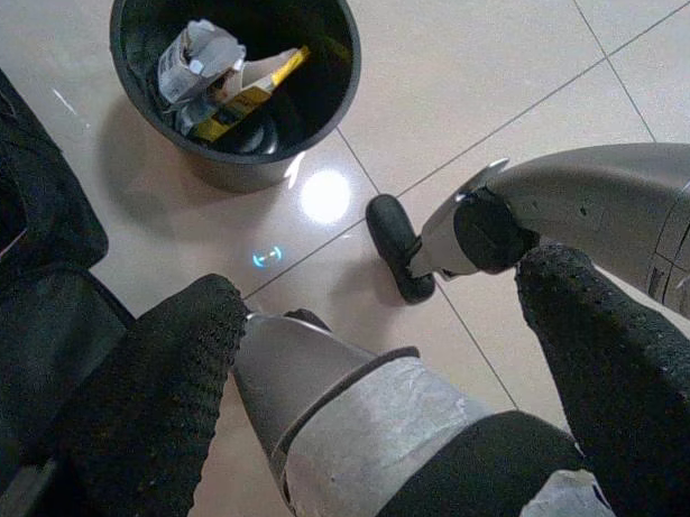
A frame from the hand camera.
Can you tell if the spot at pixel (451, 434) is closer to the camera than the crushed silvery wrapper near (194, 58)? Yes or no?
Yes

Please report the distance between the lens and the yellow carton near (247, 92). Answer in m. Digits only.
0.550

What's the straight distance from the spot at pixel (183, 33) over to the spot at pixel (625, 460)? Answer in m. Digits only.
0.569

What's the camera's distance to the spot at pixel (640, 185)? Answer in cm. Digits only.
23.9

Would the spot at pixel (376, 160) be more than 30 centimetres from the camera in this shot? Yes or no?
Yes

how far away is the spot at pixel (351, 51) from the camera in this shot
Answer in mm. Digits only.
475

